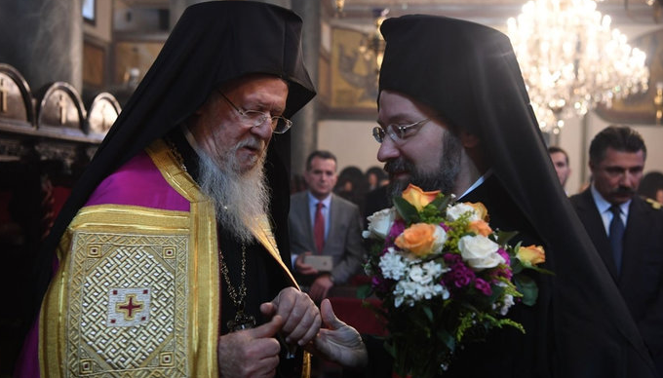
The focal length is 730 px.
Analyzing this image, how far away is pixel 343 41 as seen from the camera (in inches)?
782

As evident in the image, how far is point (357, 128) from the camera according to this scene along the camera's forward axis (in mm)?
20006

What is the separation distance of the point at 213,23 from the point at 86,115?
10.9ft

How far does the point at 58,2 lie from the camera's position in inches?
199

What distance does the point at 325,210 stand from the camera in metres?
6.76

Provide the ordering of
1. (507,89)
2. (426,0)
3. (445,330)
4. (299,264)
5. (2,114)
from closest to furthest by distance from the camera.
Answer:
1. (445,330)
2. (507,89)
3. (2,114)
4. (299,264)
5. (426,0)

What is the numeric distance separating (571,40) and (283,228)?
844cm

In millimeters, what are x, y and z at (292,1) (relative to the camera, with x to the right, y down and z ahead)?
(-755, -3680, 14278)

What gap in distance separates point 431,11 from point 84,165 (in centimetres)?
1502

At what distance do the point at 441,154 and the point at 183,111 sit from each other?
0.85 meters

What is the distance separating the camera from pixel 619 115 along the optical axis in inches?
740

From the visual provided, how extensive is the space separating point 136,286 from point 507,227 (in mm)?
1093

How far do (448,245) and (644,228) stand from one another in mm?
2805

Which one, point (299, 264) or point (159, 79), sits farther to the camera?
point (299, 264)

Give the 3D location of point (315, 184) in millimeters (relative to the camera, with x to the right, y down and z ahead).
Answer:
(-148, -40, 6712)

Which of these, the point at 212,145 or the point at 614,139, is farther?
the point at 614,139

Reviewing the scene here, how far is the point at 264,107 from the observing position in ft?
8.57

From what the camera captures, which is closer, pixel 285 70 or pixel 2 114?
pixel 285 70

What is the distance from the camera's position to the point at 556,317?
6.27 ft

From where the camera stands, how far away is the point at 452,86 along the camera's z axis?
218 cm

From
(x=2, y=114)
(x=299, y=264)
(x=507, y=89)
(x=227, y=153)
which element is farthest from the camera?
(x=299, y=264)

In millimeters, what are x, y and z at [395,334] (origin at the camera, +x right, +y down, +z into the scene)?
(162, 369, 1837)

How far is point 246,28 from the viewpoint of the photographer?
2584mm
